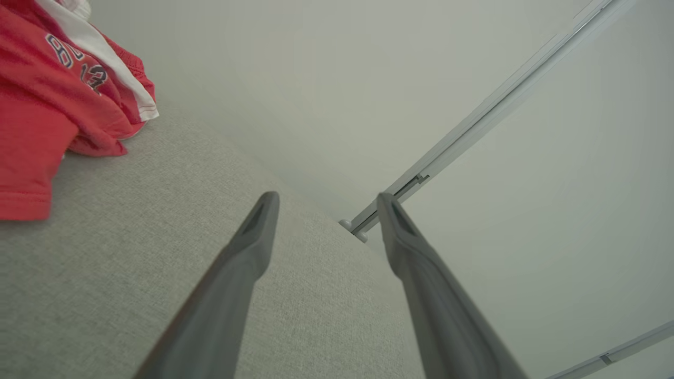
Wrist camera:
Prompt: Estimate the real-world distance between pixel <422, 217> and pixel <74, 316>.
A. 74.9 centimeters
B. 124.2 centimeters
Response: A

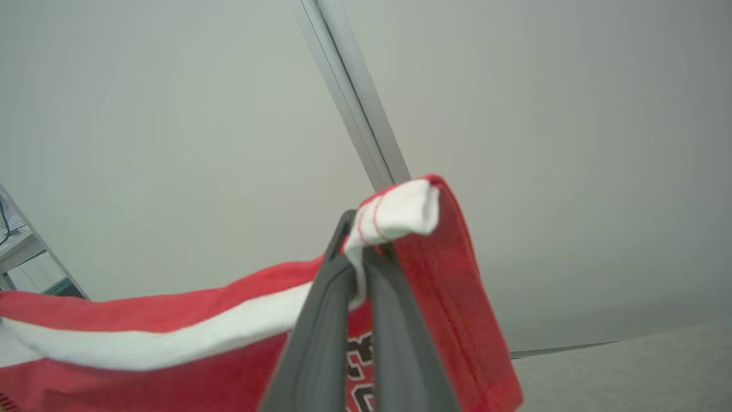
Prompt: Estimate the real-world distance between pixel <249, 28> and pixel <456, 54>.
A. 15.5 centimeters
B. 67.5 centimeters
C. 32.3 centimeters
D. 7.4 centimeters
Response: C

